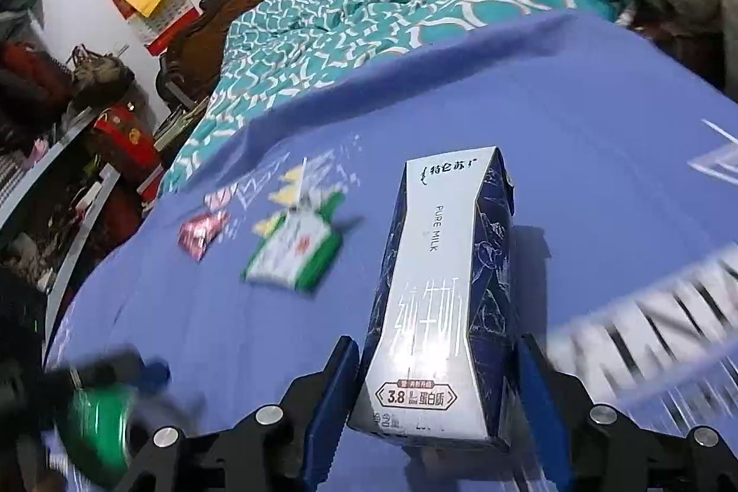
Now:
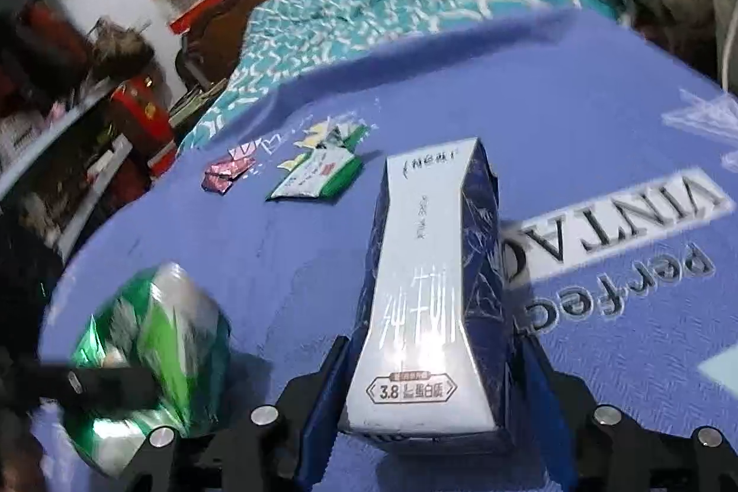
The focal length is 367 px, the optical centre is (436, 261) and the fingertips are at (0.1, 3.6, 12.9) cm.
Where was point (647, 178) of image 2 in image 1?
[678, 265]
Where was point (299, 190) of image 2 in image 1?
[273, 273]
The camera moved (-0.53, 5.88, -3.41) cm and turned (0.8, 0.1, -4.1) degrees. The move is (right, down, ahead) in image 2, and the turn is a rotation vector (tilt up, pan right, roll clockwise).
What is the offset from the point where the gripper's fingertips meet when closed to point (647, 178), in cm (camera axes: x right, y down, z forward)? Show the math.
Same point in image 1: (678, 265)
Lens distortion: too large to triangulate
Depth ≈ 17.4 cm
Right of the camera ≈ 11.6 cm
Down from the camera ≈ -4.6 cm
Offset = (right, down, depth) - fingertips = (11.6, -4.6, 17.4) - (0.1, 3.6, 12.9) = (11.5, -8.2, 4.5) cm
Between the fingers? no
